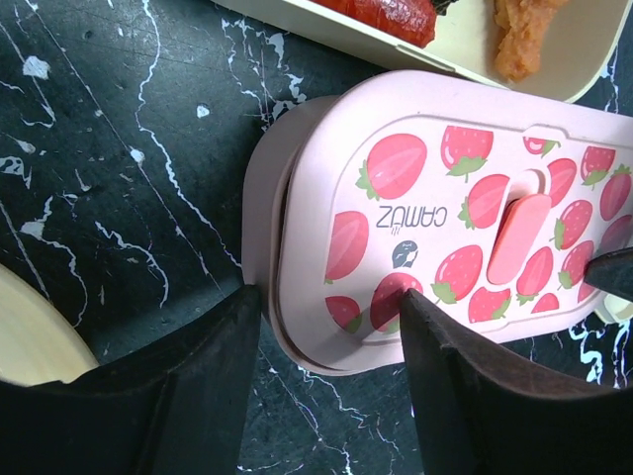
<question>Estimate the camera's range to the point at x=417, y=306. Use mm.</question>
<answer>Roughly 119 mm from the viewpoint.</answer>
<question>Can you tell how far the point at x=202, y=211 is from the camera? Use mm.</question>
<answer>Roughly 163 mm from the viewpoint.</answer>
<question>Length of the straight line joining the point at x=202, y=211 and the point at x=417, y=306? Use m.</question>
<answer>~0.089 m</answer>
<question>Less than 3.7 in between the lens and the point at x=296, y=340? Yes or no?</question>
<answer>No</answer>
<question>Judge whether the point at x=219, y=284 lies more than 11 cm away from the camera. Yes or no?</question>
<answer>Yes</answer>
